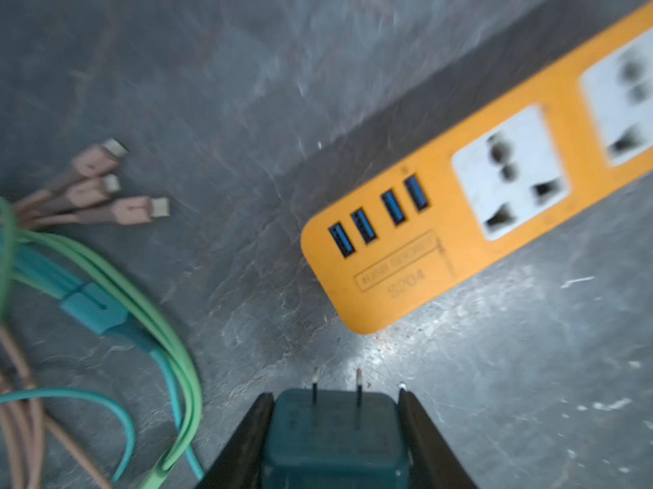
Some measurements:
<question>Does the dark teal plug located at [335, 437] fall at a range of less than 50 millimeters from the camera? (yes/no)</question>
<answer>No</answer>
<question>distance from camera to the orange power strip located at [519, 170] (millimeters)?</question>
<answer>About 97 millimeters</answer>
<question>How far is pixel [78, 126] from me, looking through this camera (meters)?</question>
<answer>About 0.125 meters</answer>
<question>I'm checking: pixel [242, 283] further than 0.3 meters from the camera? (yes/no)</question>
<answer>No</answer>
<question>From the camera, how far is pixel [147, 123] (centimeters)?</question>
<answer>About 12.5 centimeters</answer>
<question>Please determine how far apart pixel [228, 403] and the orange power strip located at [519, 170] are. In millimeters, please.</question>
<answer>About 167 millimeters</answer>
